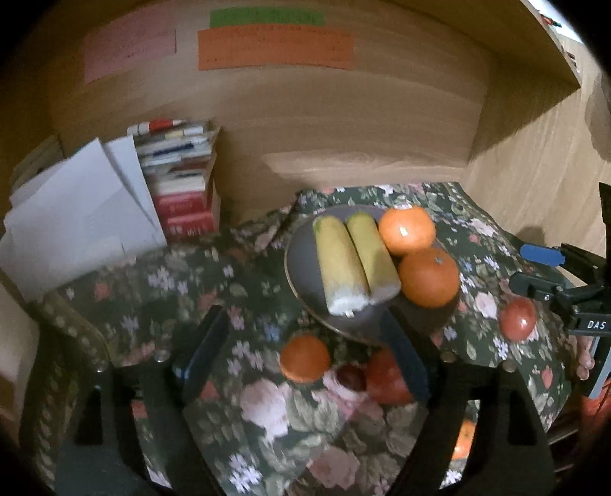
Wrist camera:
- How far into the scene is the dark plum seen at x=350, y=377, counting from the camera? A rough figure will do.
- approx. 17 centimetres
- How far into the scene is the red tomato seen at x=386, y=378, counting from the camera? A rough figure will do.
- approx. 13 centimetres
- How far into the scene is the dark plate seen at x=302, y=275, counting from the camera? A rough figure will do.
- approx. 22 centimetres
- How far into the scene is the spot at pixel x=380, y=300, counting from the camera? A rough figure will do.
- approx. 21 centimetres
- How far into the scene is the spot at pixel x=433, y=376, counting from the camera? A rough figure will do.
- approx. 6 centimetres
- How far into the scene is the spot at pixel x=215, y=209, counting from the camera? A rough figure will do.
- approx. 28 centimetres
